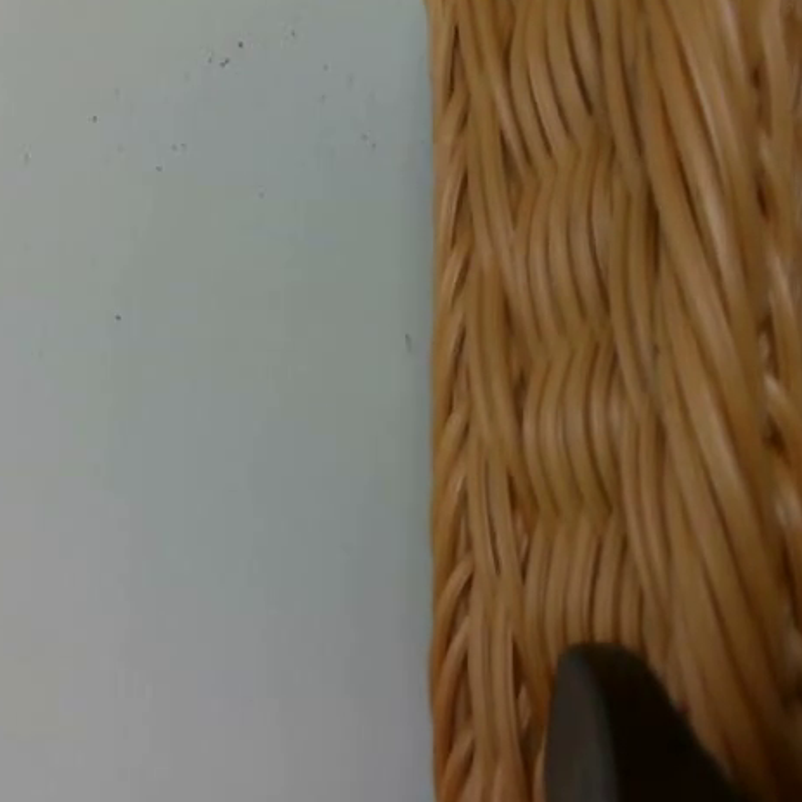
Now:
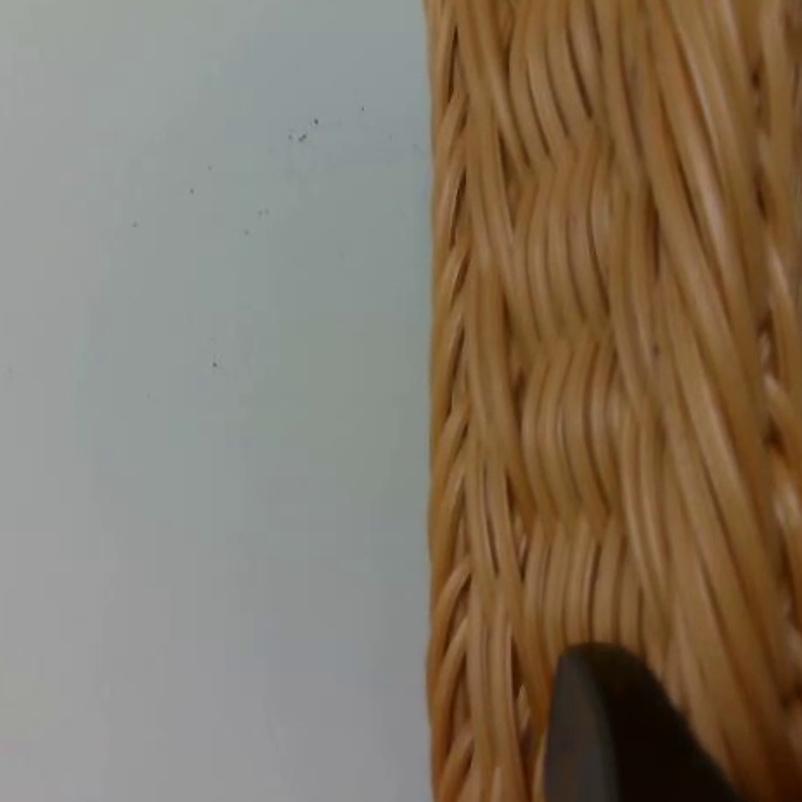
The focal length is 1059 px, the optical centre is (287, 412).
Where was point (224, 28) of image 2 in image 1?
out of view
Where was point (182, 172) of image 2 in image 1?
[83, 90]
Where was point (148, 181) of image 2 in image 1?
[42, 98]
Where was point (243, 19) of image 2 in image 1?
out of view
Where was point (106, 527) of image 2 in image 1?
out of view
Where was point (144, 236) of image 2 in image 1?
[37, 162]
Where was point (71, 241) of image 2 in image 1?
out of view
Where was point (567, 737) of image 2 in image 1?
on the gripper
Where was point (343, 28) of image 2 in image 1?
out of view
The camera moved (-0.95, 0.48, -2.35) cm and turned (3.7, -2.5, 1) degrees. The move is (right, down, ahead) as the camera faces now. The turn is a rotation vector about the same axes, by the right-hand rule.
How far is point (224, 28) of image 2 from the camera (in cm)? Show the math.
In image 1: out of view, so can't triangulate
Depth by eye ≈ 27.4 cm
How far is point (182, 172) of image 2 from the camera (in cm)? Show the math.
In image 1: (83, 90)
Lens distortion: small
Corrected for the turn = (83, 90) rotated by (-3.7, 2.5, -1) degrees = (129, 169)
Shift in x = 129 − 182 = -53 px
Pixels from centre = 129 − 287 = -158 px
Depth = (focal length × move right − pixels from centre × move ahead) ÷ shift = (1059 × (-0.95) − (-158) × (-2.35)) ÷ (-53) = (-1006.05 − 371.3) ÷ (-53) = -1377.35 ÷ (-53) = 26.0 cm
